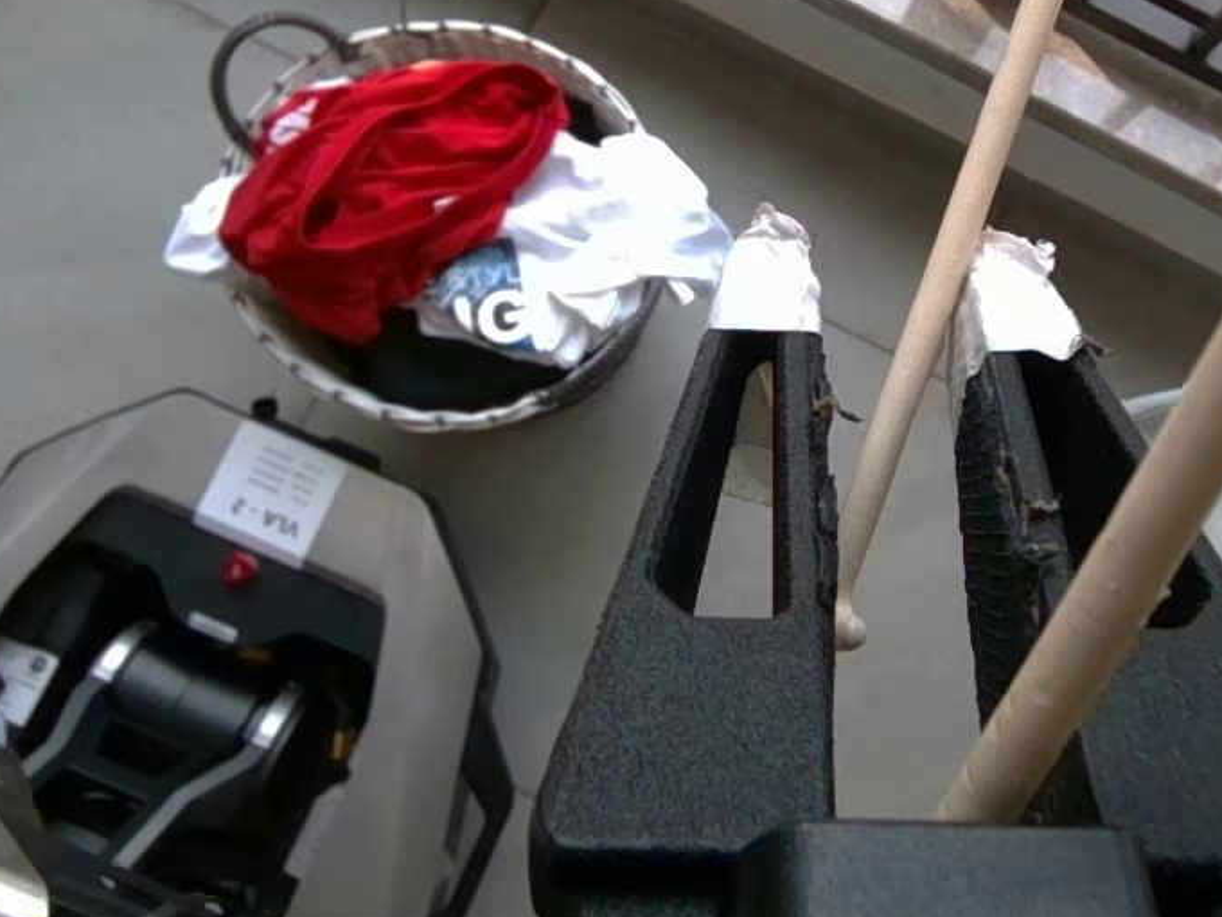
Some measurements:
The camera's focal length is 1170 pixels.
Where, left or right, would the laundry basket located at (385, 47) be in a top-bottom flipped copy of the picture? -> left
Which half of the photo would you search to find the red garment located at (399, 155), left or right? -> left
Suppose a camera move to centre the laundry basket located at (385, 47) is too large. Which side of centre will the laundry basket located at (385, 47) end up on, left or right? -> right
